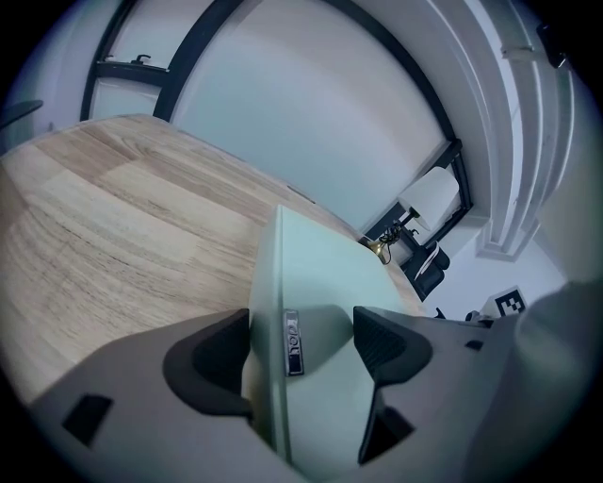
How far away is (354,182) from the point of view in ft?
2.707

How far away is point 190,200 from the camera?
0.156 metres

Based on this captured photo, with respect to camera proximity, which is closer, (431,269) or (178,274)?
(178,274)

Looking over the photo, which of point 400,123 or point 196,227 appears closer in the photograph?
point 196,227

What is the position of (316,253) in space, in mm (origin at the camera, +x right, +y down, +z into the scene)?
(13, 10, 121)

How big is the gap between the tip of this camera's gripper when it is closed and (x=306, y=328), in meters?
0.035

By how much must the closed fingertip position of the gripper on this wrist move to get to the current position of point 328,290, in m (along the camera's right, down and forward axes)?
(0.012, -0.017, -0.007)

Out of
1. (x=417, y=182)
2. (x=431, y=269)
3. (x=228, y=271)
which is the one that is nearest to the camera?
(x=228, y=271)

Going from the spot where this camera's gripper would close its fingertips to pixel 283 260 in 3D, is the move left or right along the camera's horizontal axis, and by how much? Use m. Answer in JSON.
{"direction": "left", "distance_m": 0.021}

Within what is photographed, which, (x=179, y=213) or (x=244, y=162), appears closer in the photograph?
(x=179, y=213)

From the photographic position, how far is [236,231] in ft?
0.574

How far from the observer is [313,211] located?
417 millimetres

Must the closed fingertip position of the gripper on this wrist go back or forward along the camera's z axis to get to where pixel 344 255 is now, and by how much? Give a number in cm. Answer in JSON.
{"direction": "forward", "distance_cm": 3.0}

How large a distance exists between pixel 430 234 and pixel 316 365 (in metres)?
1.789

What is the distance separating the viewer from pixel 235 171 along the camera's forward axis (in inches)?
11.56

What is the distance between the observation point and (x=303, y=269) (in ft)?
0.343

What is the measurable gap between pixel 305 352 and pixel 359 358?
1.66 inches

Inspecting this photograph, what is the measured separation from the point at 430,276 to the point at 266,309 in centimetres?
164.0

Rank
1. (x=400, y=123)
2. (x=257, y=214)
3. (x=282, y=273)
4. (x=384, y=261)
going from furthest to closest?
1. (x=400, y=123)
2. (x=384, y=261)
3. (x=257, y=214)
4. (x=282, y=273)

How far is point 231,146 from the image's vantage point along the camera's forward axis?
0.616m

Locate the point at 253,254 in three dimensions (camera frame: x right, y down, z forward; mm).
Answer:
(-58, 16, 168)

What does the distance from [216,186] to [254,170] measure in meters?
0.199

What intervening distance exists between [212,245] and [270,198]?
0.196 metres

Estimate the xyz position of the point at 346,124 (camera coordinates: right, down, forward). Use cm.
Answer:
(23.6, -61.3, 60.7)

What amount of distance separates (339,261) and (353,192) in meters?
0.871

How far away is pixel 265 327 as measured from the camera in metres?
0.069

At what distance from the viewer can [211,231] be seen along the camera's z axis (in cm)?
14.9
